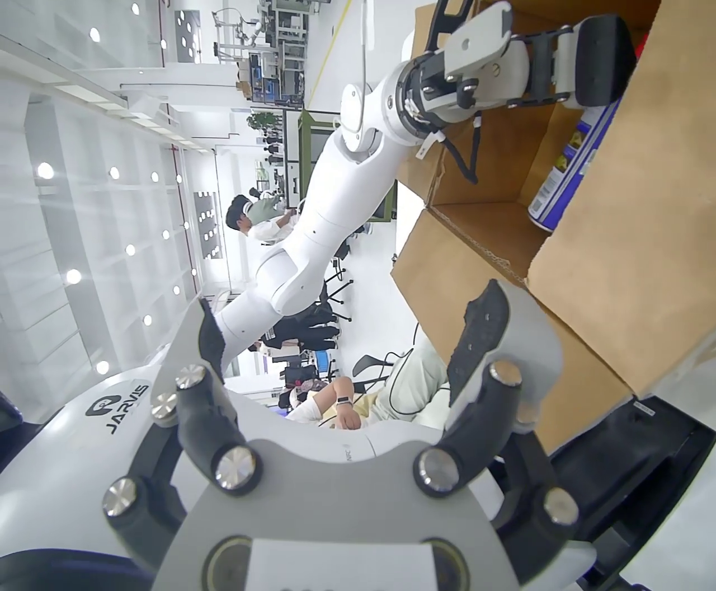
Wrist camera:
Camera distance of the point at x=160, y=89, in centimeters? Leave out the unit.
495.0

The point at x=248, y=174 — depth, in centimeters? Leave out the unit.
622.5

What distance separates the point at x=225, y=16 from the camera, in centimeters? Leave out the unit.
471.1

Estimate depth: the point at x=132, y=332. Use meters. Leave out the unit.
4.919

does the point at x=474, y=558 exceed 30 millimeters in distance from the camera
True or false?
true

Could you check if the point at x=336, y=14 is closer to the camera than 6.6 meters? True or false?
true

